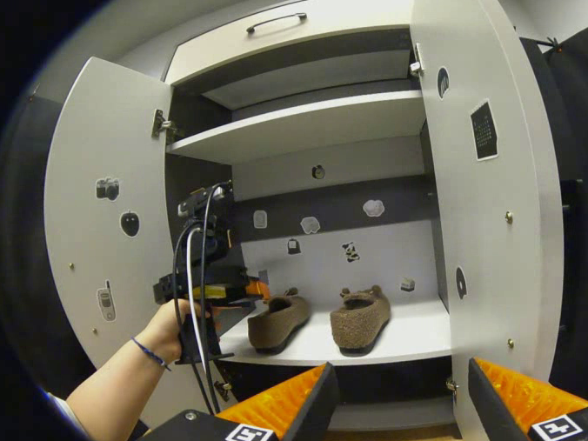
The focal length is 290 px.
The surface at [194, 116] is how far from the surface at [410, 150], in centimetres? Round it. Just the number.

57

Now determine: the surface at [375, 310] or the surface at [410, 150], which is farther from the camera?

surface at [410, 150]

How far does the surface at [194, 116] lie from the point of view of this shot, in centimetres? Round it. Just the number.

64

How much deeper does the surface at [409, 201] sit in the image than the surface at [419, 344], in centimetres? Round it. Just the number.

23

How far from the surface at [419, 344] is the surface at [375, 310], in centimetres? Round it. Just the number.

11

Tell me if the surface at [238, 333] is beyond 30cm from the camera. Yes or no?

Yes.

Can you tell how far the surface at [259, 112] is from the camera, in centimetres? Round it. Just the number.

79

